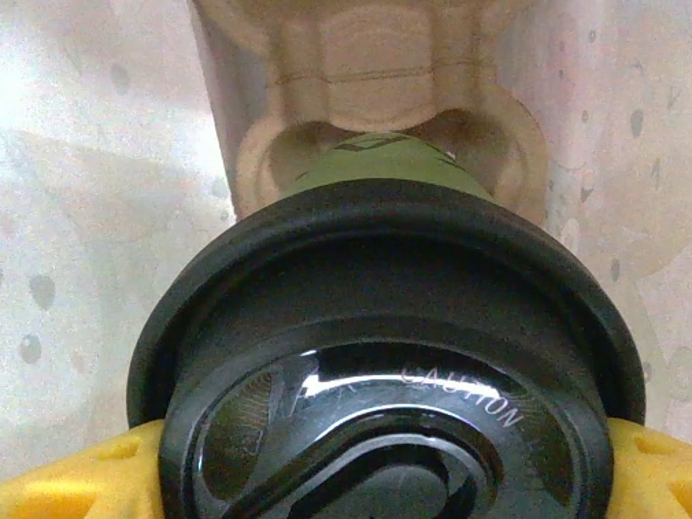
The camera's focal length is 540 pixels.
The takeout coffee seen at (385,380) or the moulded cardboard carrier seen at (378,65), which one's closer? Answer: The takeout coffee.
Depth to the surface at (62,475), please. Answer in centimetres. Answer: 7.7cm.
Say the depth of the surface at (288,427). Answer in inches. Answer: 2.9in.
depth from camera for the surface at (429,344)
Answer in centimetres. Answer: 6.6cm.
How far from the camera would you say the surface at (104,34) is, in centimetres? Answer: 12.9cm.
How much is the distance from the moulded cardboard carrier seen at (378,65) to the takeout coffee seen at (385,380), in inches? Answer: 5.1in.
